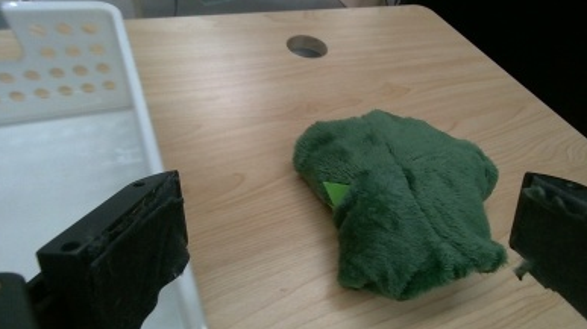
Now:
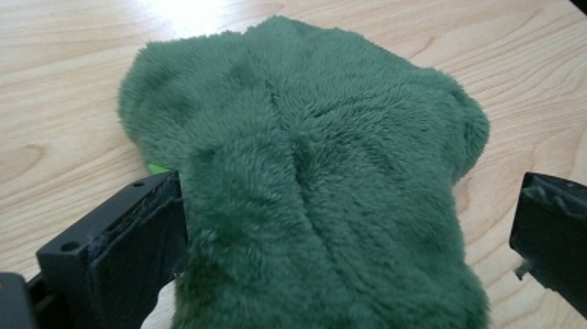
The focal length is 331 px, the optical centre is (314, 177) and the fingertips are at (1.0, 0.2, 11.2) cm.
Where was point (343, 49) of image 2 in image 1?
[419, 128]
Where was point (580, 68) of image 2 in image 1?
[553, 145]
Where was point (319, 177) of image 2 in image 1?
[420, 187]
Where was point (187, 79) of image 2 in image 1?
[342, 140]
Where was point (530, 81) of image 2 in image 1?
[520, 151]
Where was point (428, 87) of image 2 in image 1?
[465, 148]
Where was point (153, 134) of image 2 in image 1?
[325, 166]
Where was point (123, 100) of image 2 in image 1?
[300, 150]
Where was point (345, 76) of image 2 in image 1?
[424, 141]
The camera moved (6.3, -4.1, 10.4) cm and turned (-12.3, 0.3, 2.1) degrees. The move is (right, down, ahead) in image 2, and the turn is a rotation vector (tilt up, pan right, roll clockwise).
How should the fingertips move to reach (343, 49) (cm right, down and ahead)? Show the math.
Match in image 1: (419, 128)
Lens distortion: small
Corrected for the turn = (419, 128) rotated by (12.3, -0.3, -2.1) degrees = (420, 48)
Disparity in x = 420 - 343 = 77 px
Pixels from centre = 420 - 314 = 106 px
Depth = (focal length * move right - pixels from centre * move ahead) / disparity = (331 * 6.3 - 106 * 10.4) / 77 = (2085.3 - 1102.4) / 77 = 982.9 / 77 = 12.8 cm
Right of the camera = (x - centre x) * depth / focal length = (343 - 314) * 12.8 / 331 = 1.1 cm
Down from the camera = (y - centre y) * depth / focal length = (49 - 177) * 12.8 / 331 = -4.9 cm
Offset = (right, down, depth) - fingertips = (1.1, -4.9, 12.8) - (1.0, 0.2, 11.2) = (0.1, -5.1, 1.6) cm
Between the fingers? no
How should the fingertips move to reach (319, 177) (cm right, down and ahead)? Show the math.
Match in image 1: (420, 187)
Lens distortion: small
Corrected for the turn = (420, 187) rotated by (12.3, -0.3, -2.1) degrees = (419, 111)
Disparity in x = 419 - 319 = 100 px
Pixels from centre = 419 - 314 = 105 px
Depth = (focal length * move right - pixels from centre * move ahead) / disparity = (331 * 6.3 - 105 * 10.4) / 100 = (2085.3 - 1092) / 100 = 993.3 / 100 = 9.9 cm
Right of the camera = (x - centre x) * depth / focal length = (319 - 314) * 9.9 / 331 = 0.1 cm
Down from the camera = (y - centre y) * depth / focal length = (177 - 177) * 9.9 / 331 = 0.0 cm
Offset = (right, down, depth) - fingertips = (0.1, 0.0, 9.9) - (1.0, 0.2, 11.2) = (-0.9, -0.2, -1.3) cm
Between the fingers? yes
